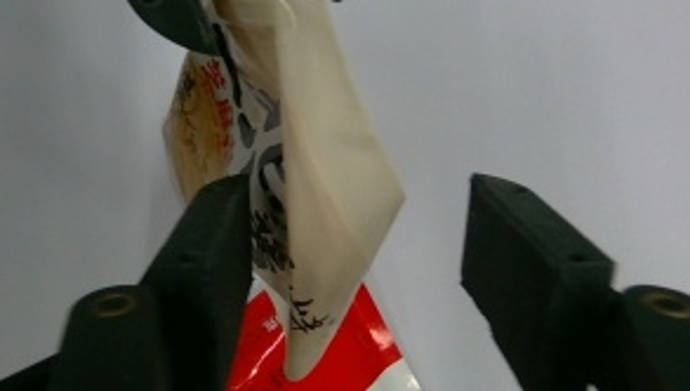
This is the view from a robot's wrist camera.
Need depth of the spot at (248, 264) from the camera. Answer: 3.6 inches
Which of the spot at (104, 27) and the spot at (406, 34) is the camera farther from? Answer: The spot at (406, 34)
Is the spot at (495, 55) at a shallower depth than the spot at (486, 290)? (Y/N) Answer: N
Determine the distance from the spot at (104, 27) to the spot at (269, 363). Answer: 7.2 inches
